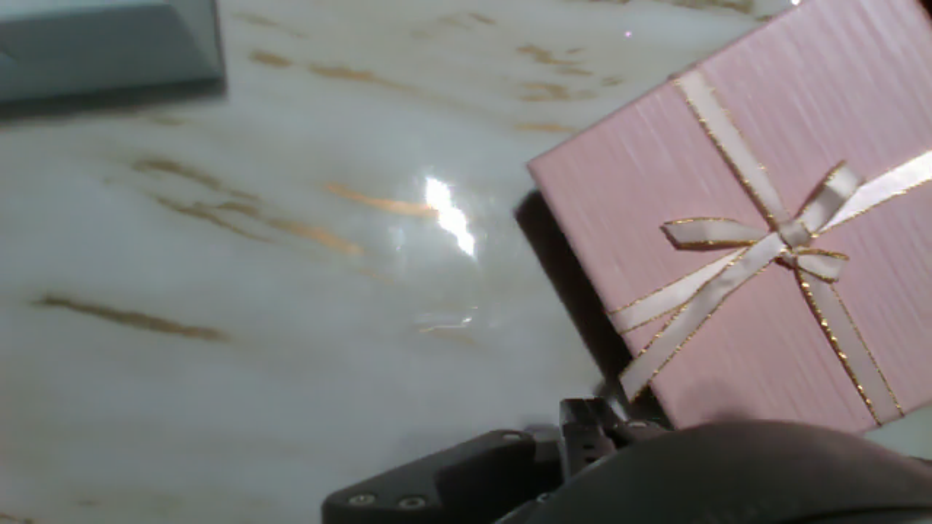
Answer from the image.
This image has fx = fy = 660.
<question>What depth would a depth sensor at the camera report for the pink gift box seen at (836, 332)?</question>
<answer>24.5 centimetres</answer>
